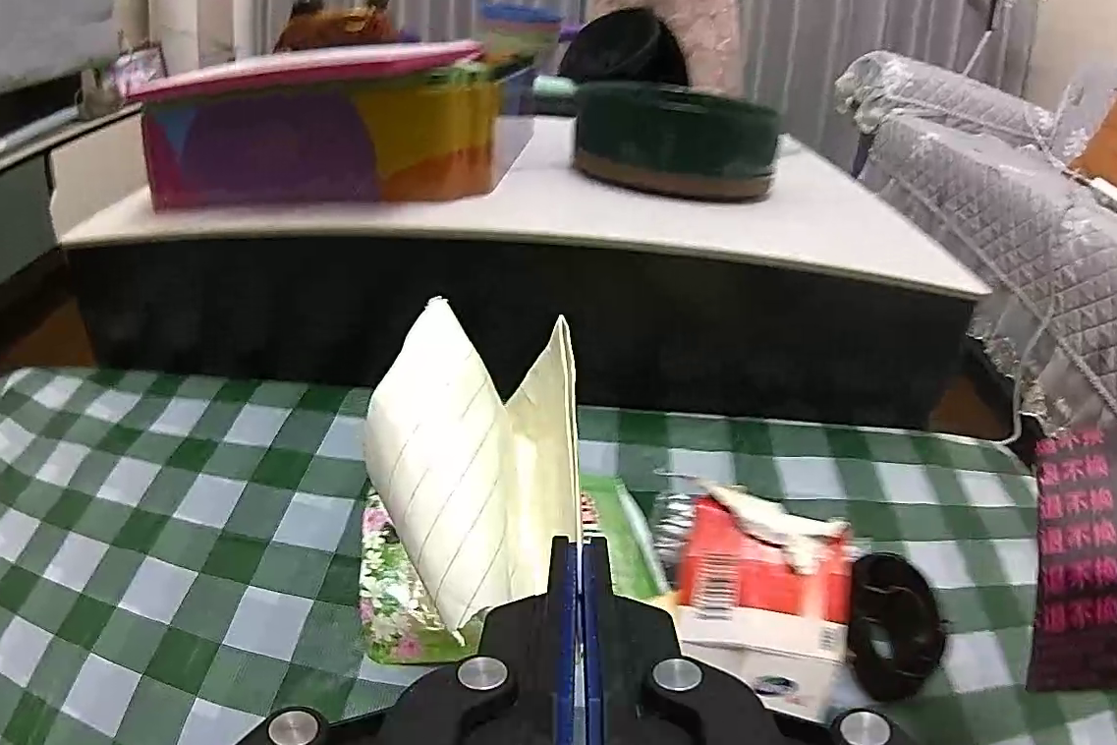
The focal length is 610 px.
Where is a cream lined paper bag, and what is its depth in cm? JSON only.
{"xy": [474, 478], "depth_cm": 13.9}
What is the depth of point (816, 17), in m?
1.661
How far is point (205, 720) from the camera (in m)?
0.165
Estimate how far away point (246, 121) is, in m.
0.279
